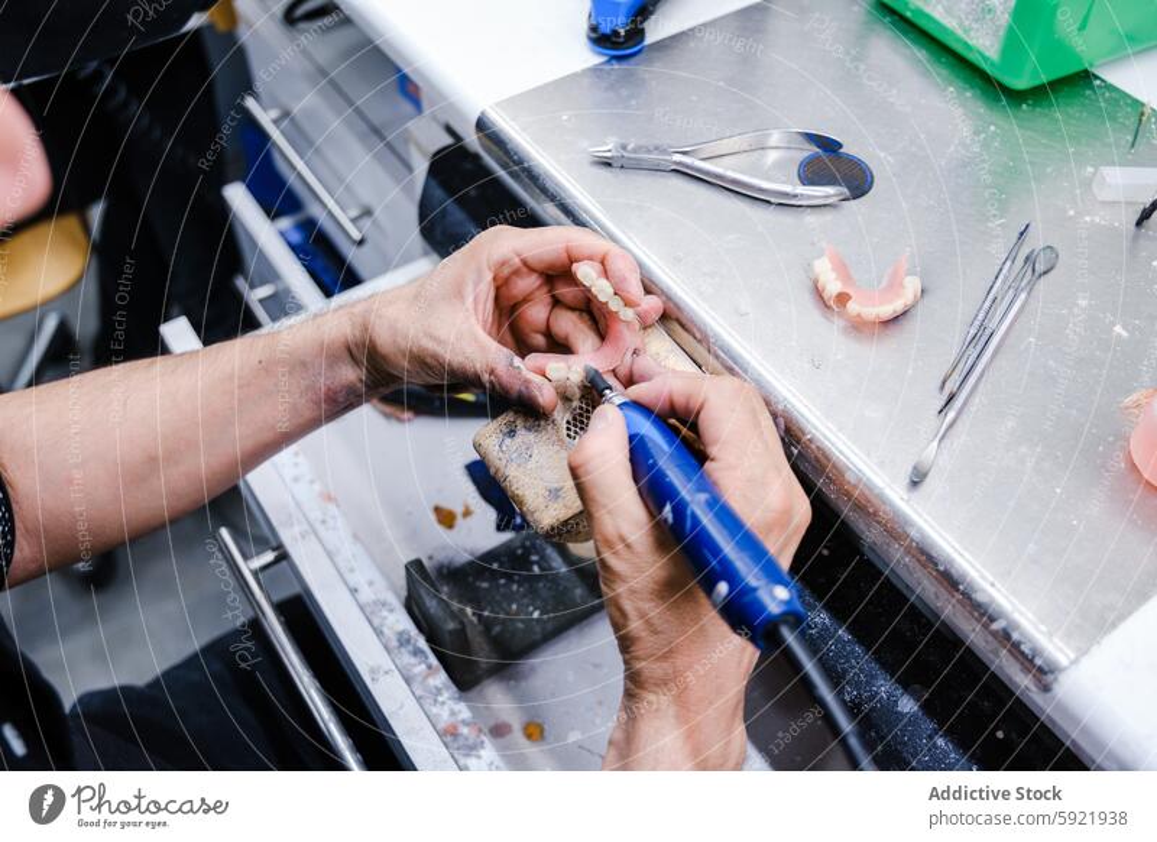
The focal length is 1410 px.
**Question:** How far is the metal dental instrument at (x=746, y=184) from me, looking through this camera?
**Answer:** 64.0 cm.

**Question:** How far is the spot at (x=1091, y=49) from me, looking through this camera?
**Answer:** 68.1 cm.

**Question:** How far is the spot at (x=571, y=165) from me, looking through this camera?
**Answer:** 65.6 cm.

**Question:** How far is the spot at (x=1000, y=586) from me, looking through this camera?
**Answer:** 52.4 cm.

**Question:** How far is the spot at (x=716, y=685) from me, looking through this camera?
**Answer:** 56.4 cm.

